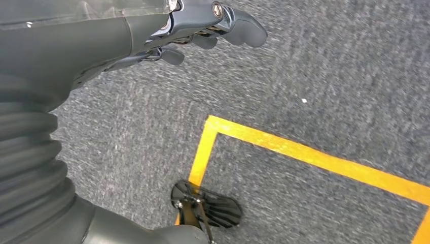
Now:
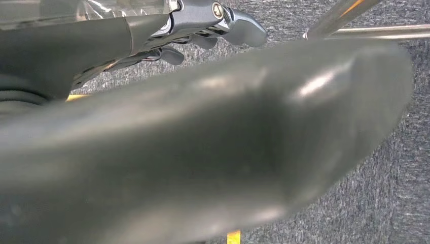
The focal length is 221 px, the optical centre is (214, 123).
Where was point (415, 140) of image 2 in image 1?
out of view
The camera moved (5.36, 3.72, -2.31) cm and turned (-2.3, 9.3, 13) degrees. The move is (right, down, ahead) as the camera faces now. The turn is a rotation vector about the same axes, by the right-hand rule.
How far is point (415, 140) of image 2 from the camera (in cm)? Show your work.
Match in image 1: out of view, so can't triangulate
Depth by eye ≈ 39.5 cm
